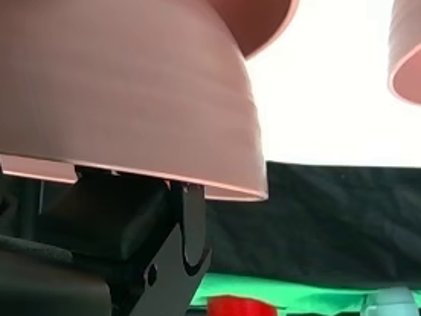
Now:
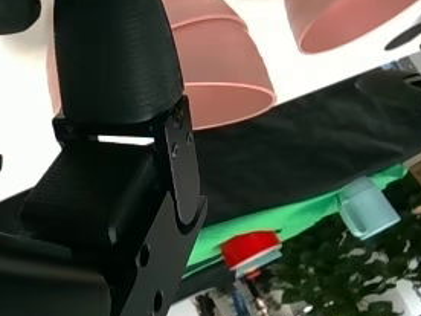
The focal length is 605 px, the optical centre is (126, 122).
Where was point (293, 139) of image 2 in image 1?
[339, 214]
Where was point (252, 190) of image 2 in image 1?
[269, 251]
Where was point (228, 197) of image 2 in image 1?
[237, 250]
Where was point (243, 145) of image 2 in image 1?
[278, 198]
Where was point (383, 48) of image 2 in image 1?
out of view
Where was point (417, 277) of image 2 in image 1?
out of view
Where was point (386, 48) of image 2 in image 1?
out of view
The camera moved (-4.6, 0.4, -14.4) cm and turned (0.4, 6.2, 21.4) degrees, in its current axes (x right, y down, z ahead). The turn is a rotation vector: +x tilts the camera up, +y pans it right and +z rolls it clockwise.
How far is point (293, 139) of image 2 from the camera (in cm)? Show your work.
In image 1: (339, 214)
Lens distortion: small
Without the rotation = (339, 214) rotated by (-0.4, -6.2, -21.4) degrees = (288, 146)
Parallax in y = 146 - 139 = 7 px, too small to triangulate
Depth ~ 96.4 cm
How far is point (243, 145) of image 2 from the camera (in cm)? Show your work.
In image 1: (278, 198)
Lens distortion: small
Without the rotation = (278, 198) rotated by (-0.4, -6.2, -21.4) degrees = (229, 153)
Parallax in x = 229 - 243 = -14 px
Pixels from centre = 229 - 126 = 103 px
Depth = (focal length * move right - pixels from centre * move ahead) / parallax = (605 * (-4.6) - 103 * (-14.4)) / (-14) = (-2783 - (-1483.2)) / (-14) = -1299.8 / (-14) = 92.8 cm
